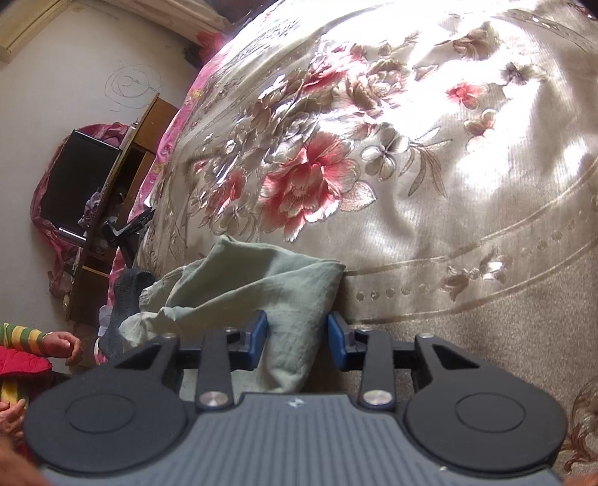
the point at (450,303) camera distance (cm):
13
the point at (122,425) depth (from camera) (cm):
4
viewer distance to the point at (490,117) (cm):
14
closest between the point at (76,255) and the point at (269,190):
point at (269,190)
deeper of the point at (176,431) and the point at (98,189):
point at (98,189)
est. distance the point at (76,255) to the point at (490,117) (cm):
176
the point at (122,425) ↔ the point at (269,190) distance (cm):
26
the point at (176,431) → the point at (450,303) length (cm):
14
